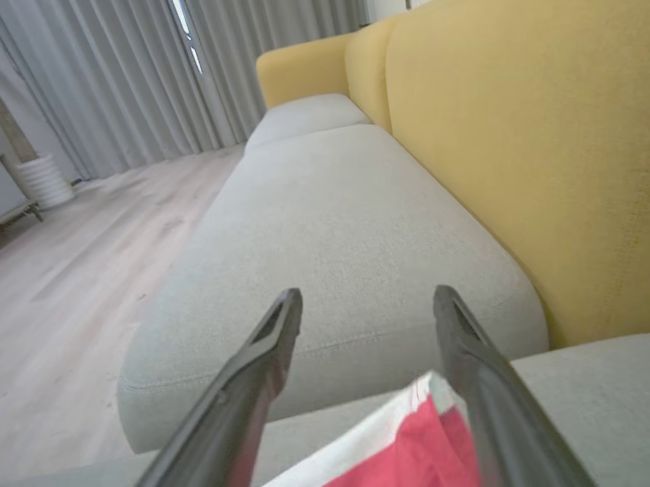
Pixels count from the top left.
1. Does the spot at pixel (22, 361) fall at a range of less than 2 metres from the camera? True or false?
true
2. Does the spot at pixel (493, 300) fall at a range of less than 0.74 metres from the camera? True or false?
true
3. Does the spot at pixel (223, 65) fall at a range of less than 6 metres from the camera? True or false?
true
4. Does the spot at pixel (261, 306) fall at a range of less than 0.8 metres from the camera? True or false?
true
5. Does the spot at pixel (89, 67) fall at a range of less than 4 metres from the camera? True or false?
true
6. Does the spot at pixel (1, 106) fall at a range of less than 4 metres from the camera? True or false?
true
